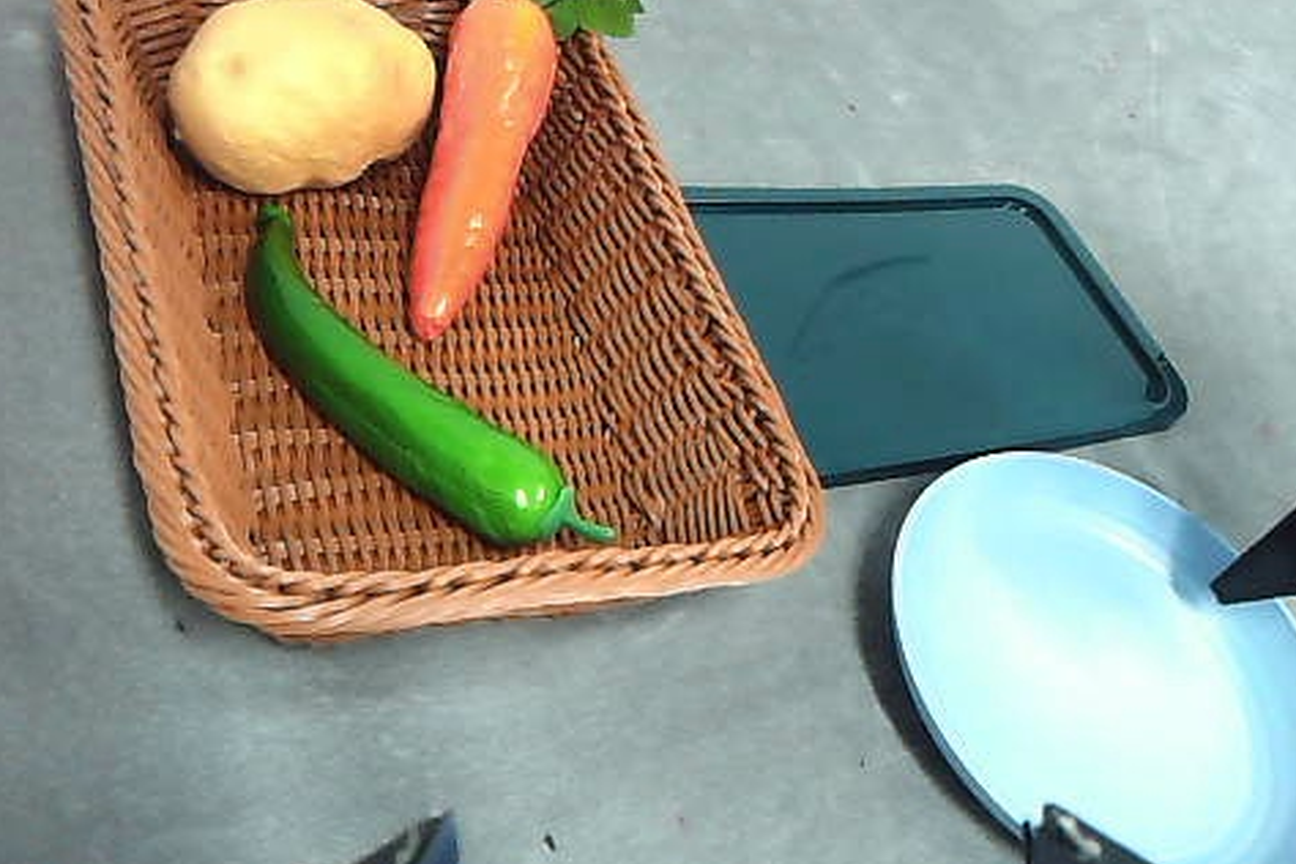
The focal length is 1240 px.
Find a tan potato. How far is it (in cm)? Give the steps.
Location: (302, 91)
Edges: (168, 94), (433, 94)
Span in the image = 433 - 168 = 265 px
Real span ≈ 8.6 cm
Distance = focal length × real span / span in the image = 1240 × 8.6 / 265 = 40.2 cm
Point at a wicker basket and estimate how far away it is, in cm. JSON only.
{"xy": [720, 403], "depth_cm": 41.5}
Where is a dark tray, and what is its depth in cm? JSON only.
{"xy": [933, 324], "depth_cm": 56.4}
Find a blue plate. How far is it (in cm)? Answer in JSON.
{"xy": [1141, 739], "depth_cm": 47.4}
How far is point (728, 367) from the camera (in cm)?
41.5
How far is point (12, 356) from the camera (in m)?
0.376
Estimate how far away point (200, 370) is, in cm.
36.5
